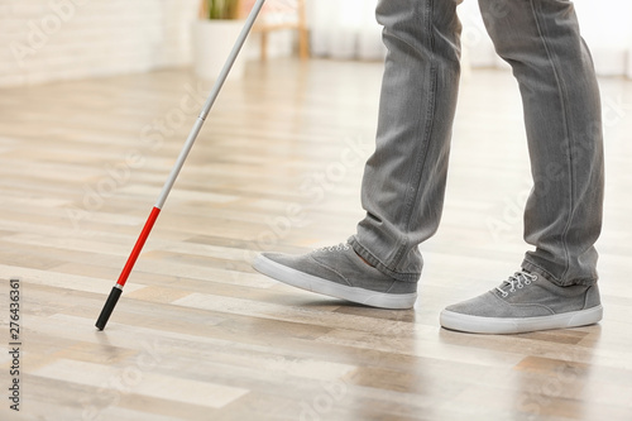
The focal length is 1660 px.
what length is the gray sneaker at (338, 277)
Answer:
0.28 m.
how big is the white shoe sole at (333, 287) lengthwise
Answer:
0.28 m.
Quick one: depth of the white shoe sole at (333, 287)?
Answer:
2.88 m.
Let's figure out how wide the gray sneaker at (338, 277) is.
Answer:
0.09 m.
How long is it, the red stripe on cane?
Answer:
0.14 m.
How about the red stripe on cane, does it exceed 0.029 m across? (yes/no)
Answer:
No.
